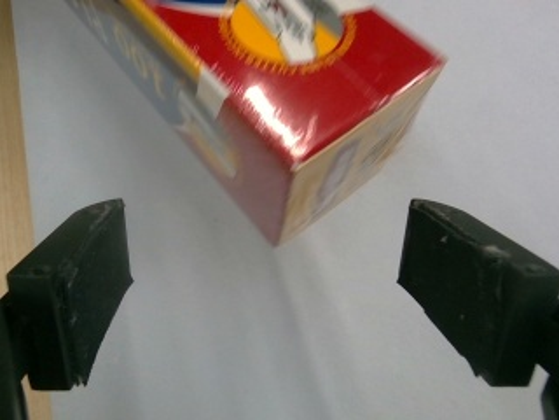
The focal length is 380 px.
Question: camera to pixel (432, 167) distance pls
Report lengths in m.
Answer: The depth is 0.219 m.

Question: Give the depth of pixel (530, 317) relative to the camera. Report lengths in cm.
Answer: About 7.3 cm.

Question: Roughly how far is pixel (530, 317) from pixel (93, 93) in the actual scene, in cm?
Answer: ~24.8 cm

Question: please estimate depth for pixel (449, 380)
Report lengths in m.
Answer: Close to 0.172 m.

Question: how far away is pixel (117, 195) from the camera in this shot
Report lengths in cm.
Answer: Approximately 20.2 cm.

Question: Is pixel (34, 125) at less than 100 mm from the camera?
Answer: No.

